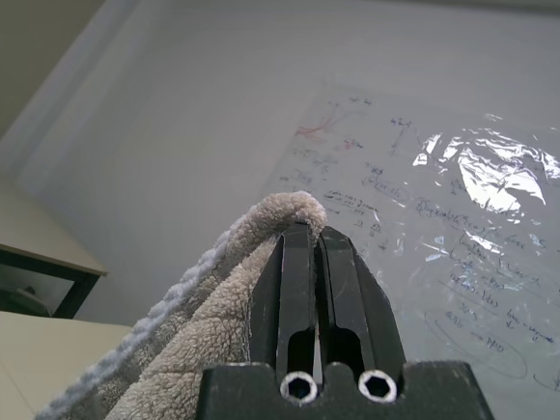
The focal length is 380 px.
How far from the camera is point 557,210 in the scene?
1.16 m

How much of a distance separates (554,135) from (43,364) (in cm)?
152.6

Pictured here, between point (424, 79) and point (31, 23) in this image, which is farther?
point (31, 23)

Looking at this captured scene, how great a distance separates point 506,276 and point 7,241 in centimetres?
152.8

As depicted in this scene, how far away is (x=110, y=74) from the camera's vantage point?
219.0cm

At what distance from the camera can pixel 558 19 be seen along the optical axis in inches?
53.40

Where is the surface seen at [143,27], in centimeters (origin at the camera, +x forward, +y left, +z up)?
(222.4, 81.9, 109.6)

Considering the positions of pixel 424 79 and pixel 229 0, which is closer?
pixel 424 79

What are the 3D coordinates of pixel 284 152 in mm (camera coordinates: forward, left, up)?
(1587, -19, 241)

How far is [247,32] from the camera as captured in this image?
1.91 metres

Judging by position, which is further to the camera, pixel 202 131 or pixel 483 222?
pixel 202 131

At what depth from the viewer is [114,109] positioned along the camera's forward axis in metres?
2.09

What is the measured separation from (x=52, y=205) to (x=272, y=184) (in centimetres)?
131.5

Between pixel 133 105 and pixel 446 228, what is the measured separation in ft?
5.54

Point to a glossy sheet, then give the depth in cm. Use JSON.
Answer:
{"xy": [430, 253], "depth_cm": 125.1}

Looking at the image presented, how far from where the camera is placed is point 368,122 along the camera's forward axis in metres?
1.49

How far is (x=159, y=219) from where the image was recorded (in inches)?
68.39

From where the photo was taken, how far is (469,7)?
1.50 meters
